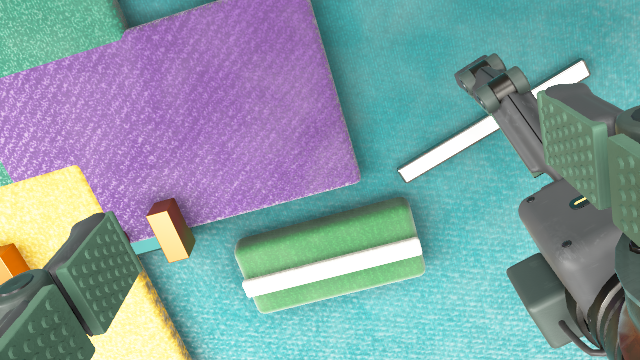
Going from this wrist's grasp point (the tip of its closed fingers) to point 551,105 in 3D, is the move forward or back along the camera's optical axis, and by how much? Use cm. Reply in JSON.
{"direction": "back", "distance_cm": 2.2}

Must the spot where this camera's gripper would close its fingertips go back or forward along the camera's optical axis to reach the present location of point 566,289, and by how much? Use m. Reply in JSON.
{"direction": "forward", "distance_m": 0.075}

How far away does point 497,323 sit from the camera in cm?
55.5

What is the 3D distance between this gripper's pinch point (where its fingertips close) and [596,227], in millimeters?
128

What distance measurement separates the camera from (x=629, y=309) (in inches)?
5.51

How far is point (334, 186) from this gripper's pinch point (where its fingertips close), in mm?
295

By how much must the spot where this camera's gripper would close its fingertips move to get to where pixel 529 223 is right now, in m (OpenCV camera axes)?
(0.100, 0.019, 0.084)

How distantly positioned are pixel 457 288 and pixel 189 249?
0.270 meters

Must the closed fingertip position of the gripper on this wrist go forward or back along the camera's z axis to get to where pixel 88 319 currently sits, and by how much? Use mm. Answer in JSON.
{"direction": "back", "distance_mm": 20}

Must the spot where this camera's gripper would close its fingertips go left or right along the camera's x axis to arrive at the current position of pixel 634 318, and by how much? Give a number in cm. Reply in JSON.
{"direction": "right", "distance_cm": 8.1}

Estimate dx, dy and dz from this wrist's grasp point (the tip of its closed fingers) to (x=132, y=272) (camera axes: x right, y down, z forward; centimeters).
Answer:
(-6.4, 2.9, 0.5)

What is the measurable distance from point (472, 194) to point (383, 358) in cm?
21.3

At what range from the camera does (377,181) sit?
48.6cm

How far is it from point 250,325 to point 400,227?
0.201m

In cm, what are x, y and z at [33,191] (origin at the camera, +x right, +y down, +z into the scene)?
(-25.3, 1.0, 46.4)

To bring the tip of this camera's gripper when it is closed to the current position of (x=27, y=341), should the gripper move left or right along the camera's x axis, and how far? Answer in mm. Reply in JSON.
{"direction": "left", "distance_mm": 70}

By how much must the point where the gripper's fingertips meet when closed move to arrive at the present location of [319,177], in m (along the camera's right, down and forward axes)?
(-0.002, -0.004, 0.291)

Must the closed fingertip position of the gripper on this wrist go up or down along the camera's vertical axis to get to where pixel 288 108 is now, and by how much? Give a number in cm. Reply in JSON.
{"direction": "up", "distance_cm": 6.1}

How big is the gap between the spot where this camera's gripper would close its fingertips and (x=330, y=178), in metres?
0.291

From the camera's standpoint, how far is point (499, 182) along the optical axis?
0.486 metres
